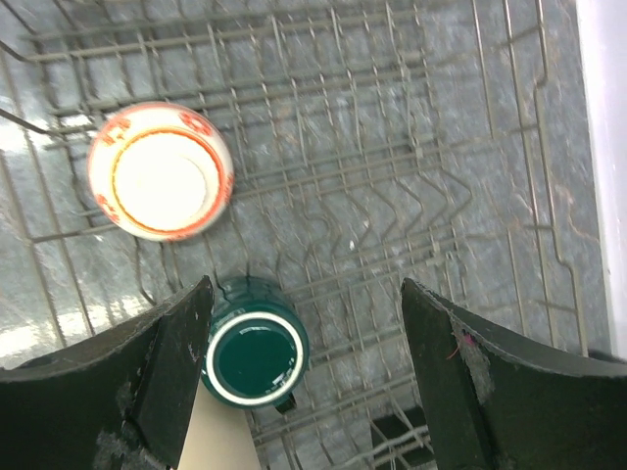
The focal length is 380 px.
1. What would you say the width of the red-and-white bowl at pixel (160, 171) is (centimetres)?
10.7 centimetres.
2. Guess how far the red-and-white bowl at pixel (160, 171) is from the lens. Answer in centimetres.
26.5 centimetres.
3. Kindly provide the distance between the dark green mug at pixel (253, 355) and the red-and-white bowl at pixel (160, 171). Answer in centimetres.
14.5 centimetres.
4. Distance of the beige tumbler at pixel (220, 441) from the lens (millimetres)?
264 millimetres.
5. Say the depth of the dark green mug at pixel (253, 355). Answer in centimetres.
27.5 centimetres.
